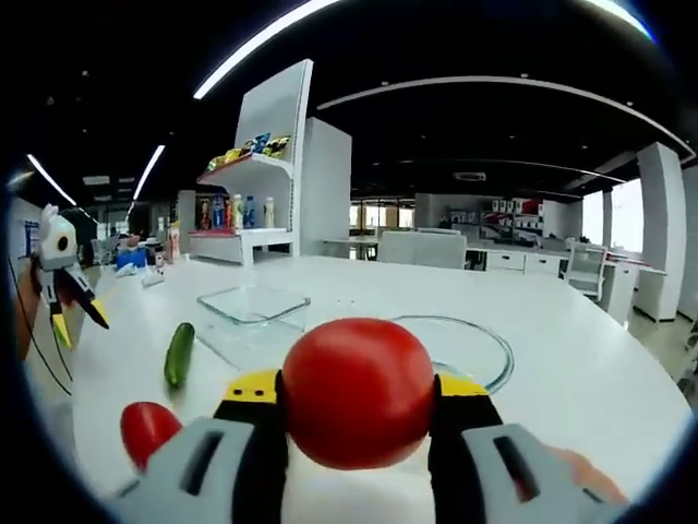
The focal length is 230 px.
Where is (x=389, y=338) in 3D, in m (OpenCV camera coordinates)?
(0.011, 0.031, 0.090)

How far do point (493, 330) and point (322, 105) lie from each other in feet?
10.96

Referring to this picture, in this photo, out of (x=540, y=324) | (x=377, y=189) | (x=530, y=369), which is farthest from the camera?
(x=377, y=189)

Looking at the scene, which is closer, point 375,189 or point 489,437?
point 489,437

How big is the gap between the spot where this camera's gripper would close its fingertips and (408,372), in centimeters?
5.2

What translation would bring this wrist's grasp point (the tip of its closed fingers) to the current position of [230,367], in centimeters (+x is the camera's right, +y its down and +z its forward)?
(-18.6, 8.4, 11.9)

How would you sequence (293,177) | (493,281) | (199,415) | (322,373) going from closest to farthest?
(322,373) < (199,415) < (493,281) < (293,177)

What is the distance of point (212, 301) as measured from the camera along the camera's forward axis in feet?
1.15

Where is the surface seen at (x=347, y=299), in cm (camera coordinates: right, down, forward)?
(-3.7, 9.2, 55.7)

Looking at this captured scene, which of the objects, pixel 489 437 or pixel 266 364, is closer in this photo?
pixel 489 437

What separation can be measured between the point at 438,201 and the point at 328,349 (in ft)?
21.61

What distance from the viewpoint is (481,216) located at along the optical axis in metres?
5.76

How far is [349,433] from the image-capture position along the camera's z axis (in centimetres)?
6.5

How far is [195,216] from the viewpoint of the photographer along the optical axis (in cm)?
538.4

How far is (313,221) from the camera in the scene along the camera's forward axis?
2.94 m

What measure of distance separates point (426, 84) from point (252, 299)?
3.01m

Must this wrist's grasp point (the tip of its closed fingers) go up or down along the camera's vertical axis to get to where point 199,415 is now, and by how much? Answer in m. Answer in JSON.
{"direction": "down", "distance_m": 0.100}

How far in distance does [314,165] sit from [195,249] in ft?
6.90

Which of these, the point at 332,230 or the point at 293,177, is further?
the point at 332,230

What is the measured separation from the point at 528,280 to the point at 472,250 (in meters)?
1.56

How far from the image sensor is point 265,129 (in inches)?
48.91

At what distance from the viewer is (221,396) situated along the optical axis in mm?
187

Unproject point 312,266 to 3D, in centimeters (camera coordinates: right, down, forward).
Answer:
(-21.9, 2.1, 99.5)

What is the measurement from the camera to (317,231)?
3029 millimetres

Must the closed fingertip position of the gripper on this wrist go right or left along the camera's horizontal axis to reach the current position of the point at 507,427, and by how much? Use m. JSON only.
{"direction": "right", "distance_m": 0.035}

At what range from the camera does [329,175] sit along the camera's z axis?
3156 millimetres

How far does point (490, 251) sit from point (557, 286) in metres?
1.51
